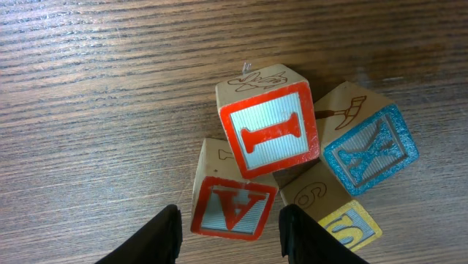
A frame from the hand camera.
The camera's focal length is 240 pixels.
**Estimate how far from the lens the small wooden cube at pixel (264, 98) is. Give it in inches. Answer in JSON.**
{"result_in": 2.9}

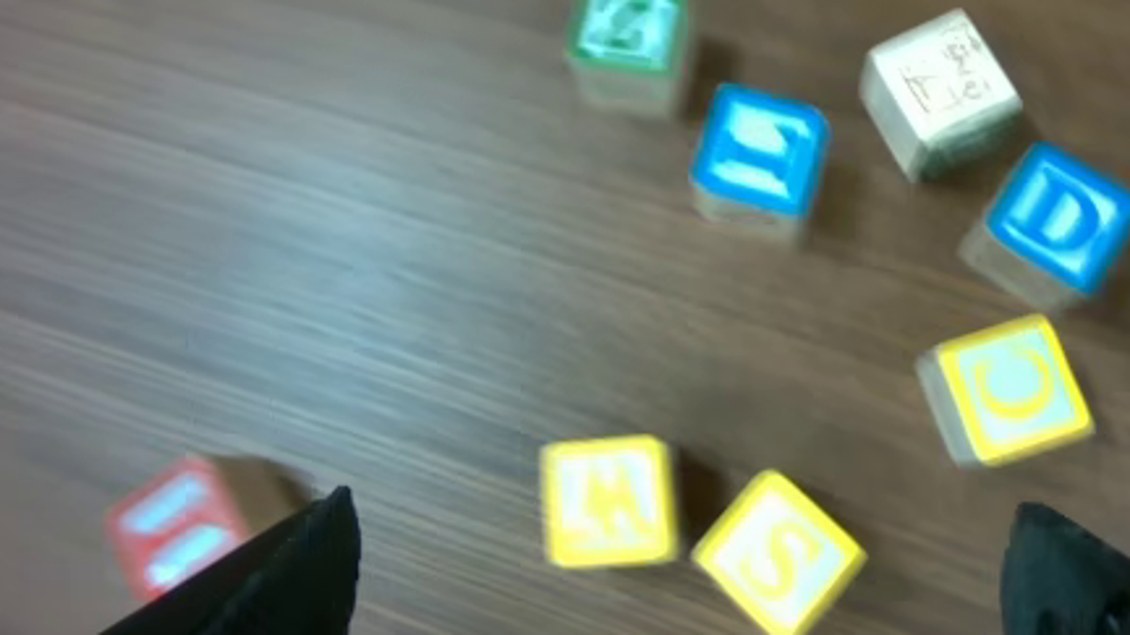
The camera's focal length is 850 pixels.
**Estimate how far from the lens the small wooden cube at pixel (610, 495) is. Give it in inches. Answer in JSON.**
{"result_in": 8.3}

